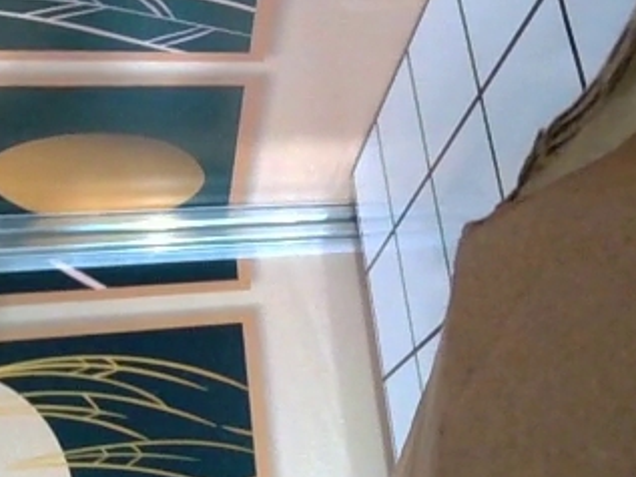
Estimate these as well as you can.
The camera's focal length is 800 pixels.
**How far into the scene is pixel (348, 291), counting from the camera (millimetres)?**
It's roughly 827 mm from the lens.

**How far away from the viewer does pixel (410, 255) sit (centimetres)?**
That's 59.6 cm.

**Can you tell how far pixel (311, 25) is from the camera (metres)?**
Looks like 0.542 m.

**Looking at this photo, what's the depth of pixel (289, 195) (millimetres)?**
About 792 mm from the camera.

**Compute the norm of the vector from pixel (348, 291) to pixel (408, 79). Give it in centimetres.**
Around 30.5 cm, point to point.

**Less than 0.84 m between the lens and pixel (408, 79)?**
Yes

